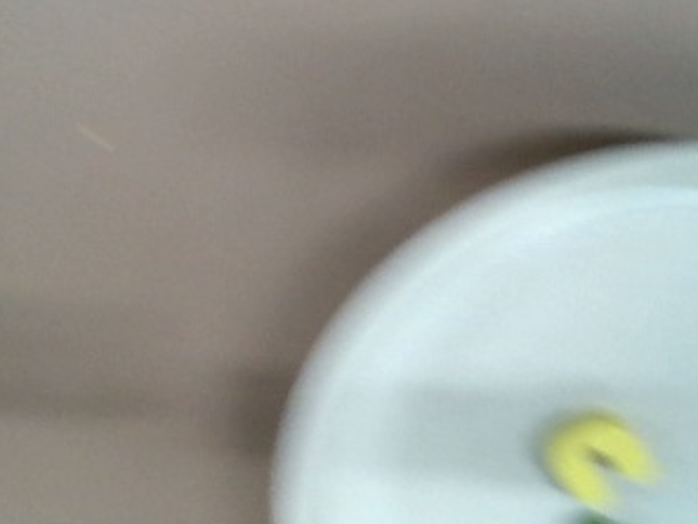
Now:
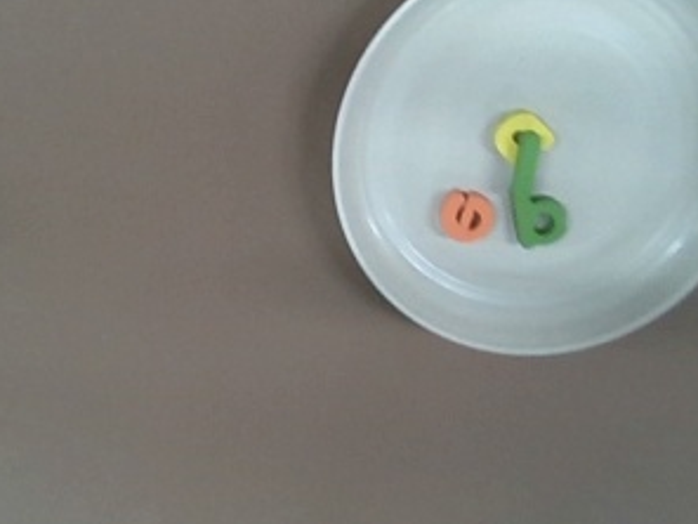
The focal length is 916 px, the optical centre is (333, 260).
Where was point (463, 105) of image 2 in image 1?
[503, 401]
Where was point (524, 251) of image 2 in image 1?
out of view
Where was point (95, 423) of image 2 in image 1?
out of view
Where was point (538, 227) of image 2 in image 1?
out of view
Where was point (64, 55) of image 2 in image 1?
out of view
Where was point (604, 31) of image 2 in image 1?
out of view
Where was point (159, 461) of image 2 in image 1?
out of view
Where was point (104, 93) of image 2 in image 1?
out of view
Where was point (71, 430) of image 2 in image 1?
out of view
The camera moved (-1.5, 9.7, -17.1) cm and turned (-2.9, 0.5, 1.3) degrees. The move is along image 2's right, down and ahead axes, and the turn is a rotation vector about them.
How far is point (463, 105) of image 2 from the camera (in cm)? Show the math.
Same point in image 1: (503, 401)
Lens distortion: small
With the camera's turn undone = (503, 401) rotated by (2.9, -0.5, -1.3) degrees = (496, 350)
Shift in y = 350 - 105 = 245 px
Pixels from centre = 350 - 260 = 90 px
Depth = (focal length * move down - pixels from centre * move ahead) / shift = (916 * 9.7 - 90 * (-17.1)) / 245 = (8885.2 - (-1539)) / 245 = 10424.2 / 245 = 42.5 cm
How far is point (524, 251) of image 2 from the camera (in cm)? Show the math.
Same point in image 1: out of view, so can't triangulate
Depth by eye: about 45.5 cm
